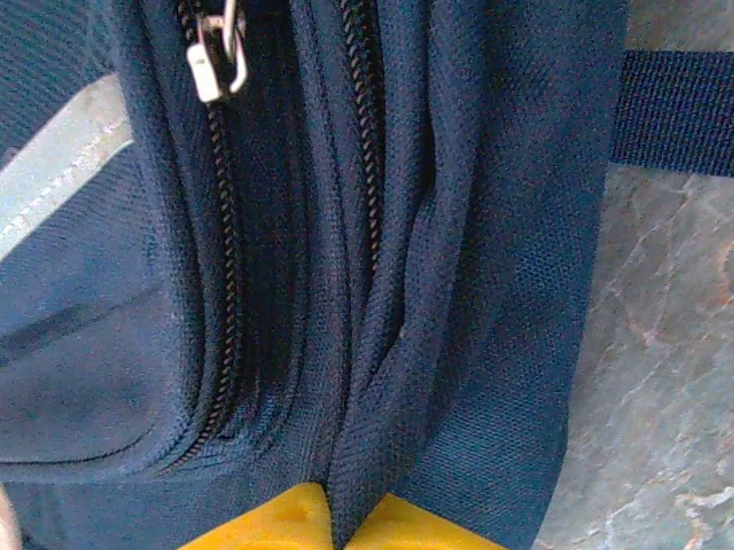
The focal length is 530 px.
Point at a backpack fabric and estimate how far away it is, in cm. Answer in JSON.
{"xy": [379, 402], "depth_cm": 8.0}
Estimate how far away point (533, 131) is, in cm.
8.5
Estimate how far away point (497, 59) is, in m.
0.08
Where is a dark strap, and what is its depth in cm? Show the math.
Pixel: (695, 94)
Endpoints: (689, 171), (692, 52)
Size in the image = sqrt((692 - 689)^2 + (171 - 52)^2) = 119 px
Physical size ≈ 2.4 cm
Distance = focal length * physical size / size in the image = 530 * 2.4 / 119 = 10.7 cm
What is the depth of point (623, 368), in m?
0.13
